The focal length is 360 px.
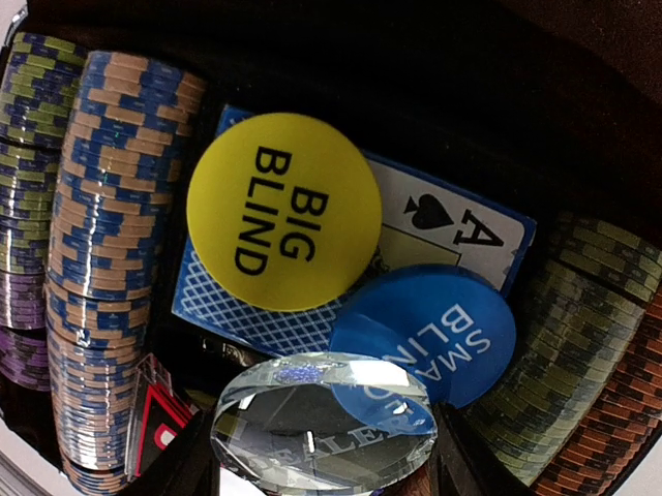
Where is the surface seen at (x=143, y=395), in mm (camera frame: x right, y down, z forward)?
(-61, 50, 103)

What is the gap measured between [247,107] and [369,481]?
0.366 feet

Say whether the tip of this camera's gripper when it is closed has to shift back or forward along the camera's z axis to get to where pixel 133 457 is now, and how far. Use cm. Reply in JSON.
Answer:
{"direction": "forward", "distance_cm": 1.8}

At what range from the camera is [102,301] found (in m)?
0.088

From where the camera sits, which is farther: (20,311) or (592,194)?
(20,311)

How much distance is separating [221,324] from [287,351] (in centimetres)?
2.1

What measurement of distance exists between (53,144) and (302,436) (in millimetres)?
115

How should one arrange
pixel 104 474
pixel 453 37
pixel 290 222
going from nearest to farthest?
pixel 453 37, pixel 290 222, pixel 104 474

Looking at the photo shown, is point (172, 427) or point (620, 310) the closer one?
point (620, 310)

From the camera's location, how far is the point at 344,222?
3.30 inches

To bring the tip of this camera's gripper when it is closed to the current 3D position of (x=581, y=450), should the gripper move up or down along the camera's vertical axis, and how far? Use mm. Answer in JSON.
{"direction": "down", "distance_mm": 17}

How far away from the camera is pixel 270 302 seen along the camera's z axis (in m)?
0.091

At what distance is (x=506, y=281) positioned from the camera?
88 mm

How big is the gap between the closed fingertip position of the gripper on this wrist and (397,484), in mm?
47

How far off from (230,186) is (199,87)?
29 millimetres

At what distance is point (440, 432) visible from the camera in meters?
0.081

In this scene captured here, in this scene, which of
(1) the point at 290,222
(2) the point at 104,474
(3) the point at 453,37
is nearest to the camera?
(3) the point at 453,37

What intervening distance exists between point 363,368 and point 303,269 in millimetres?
28

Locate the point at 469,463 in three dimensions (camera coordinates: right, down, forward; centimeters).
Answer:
(3.2, 4.7, 6.3)

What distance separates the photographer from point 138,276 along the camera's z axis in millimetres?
93

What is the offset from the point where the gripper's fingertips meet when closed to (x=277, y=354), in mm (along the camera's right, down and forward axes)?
(-13, -21, 8)

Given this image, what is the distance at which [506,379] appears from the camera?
0.282 feet

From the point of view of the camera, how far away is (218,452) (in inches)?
3.28

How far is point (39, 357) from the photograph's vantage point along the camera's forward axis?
0.107 meters

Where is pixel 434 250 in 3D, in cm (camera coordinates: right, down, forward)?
(2.9, 0.1, 8.8)

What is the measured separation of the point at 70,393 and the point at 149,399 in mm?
29
